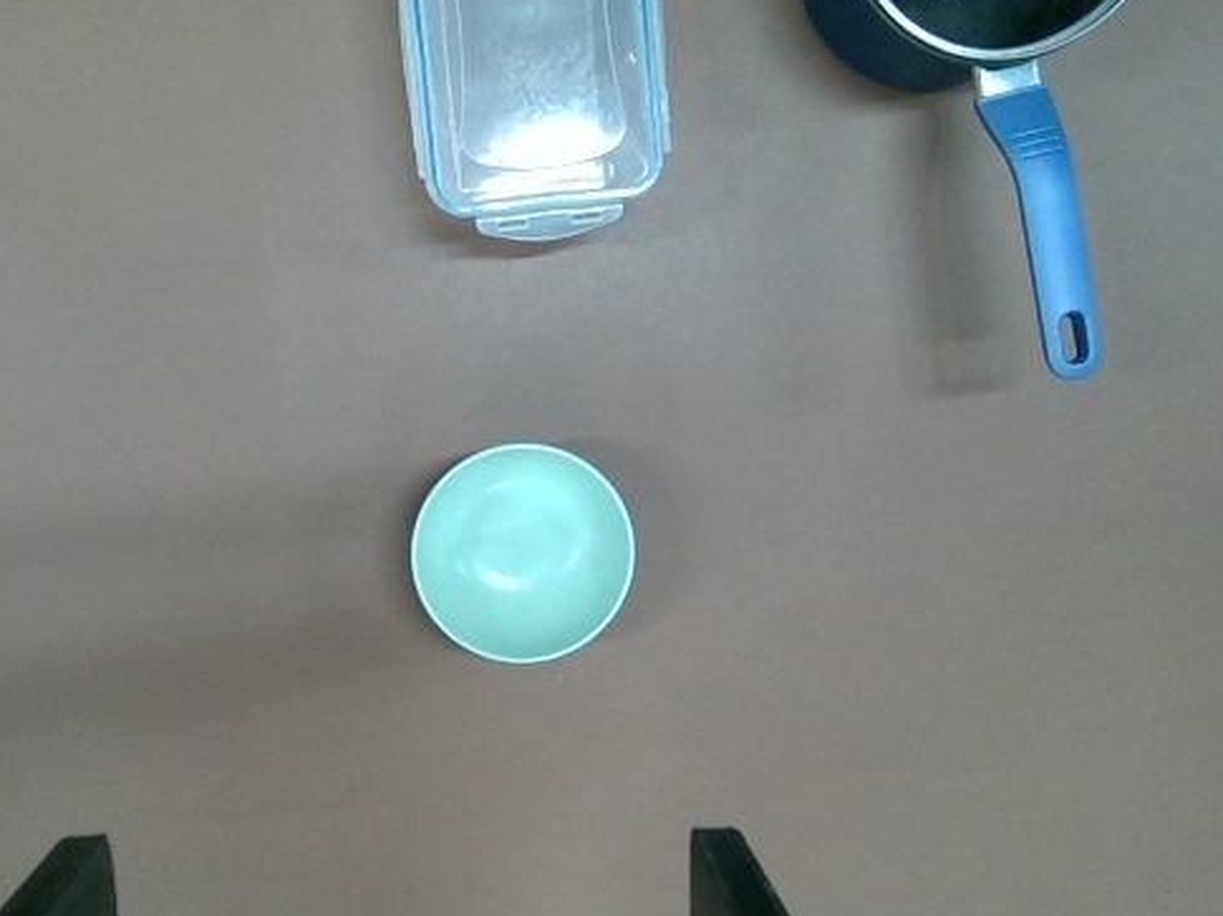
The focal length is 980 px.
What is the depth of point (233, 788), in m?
0.655
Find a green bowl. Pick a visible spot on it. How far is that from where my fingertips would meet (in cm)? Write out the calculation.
Where the fingertips would meet: pixel (403, 849), depth ≈ 16.4 cm
Green bowl: pixel (525, 538), depth ≈ 62.9 cm
Ahead = object depth - fingertip depth = 62.9 - 16.4 = 46.5 cm
Right of the fingertips ≈ 4.8 cm
Down from the fingertips ≈ -3.1 cm
Distance = √(ahead² + right² + down²) = √(46.5² + 4.8² + (-3.1)²) = 46.8 cm
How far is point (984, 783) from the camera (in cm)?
66.1
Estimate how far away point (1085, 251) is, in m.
0.530
